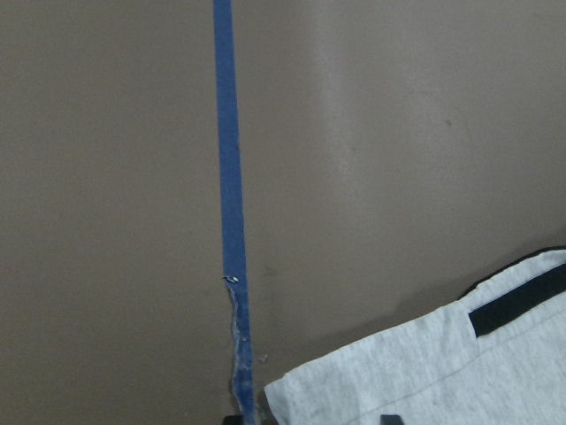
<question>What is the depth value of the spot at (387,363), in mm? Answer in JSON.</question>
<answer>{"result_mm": 176}</answer>
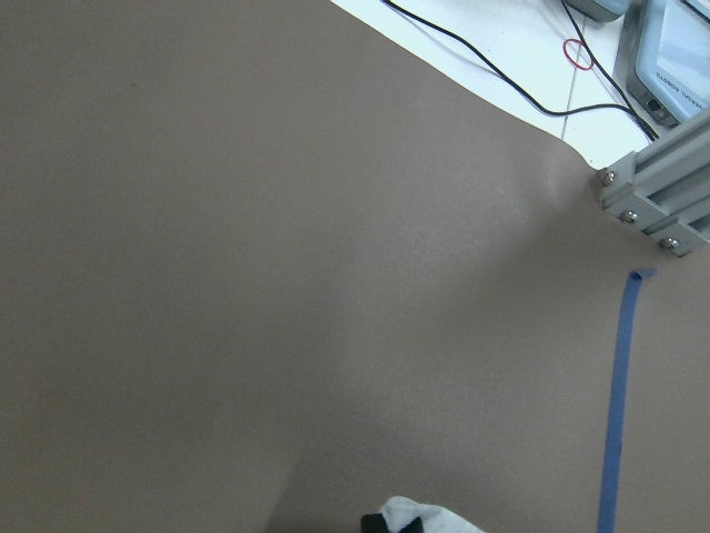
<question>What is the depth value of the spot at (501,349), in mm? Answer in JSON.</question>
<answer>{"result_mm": 251}</answer>
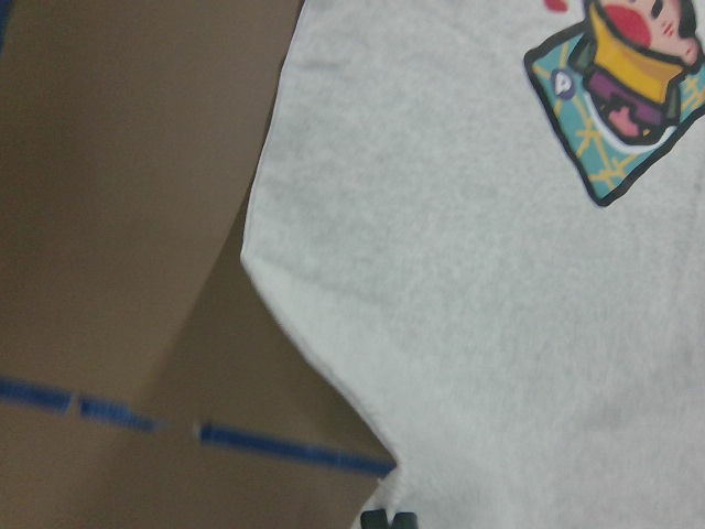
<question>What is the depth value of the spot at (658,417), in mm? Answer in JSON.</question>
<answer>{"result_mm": 434}</answer>
